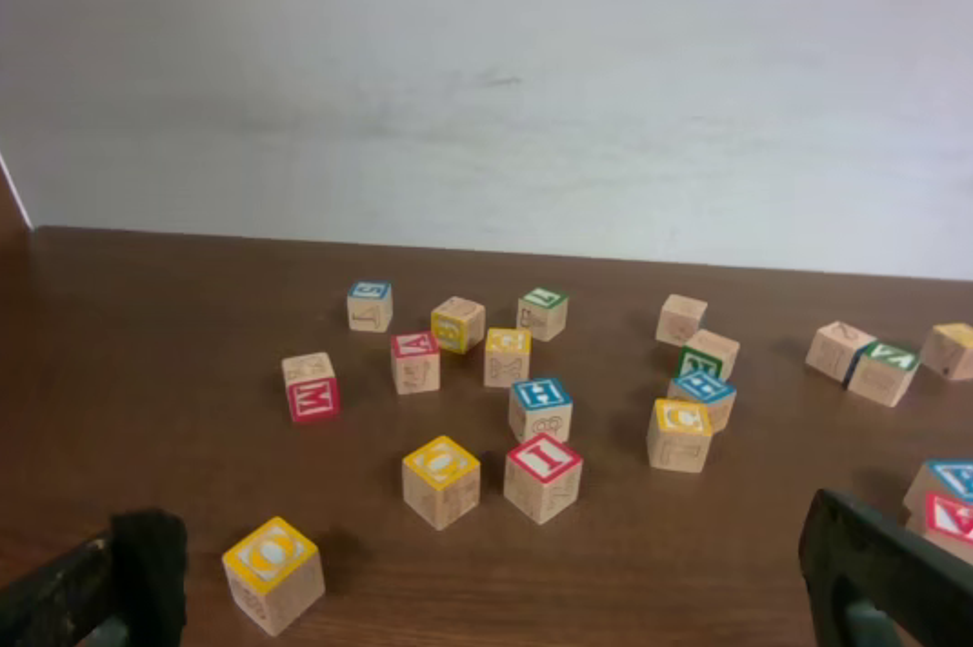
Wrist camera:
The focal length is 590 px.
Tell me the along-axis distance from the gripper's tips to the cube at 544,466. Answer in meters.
0.178 meters.
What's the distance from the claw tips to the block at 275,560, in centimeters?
19.1 centimeters.
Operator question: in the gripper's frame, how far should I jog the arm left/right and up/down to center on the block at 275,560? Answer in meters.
Left by 0.085 meters, down by 0.129 meters.
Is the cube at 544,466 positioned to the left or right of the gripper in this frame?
Right.
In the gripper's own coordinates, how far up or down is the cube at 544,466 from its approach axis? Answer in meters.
Down by 0.130 meters.
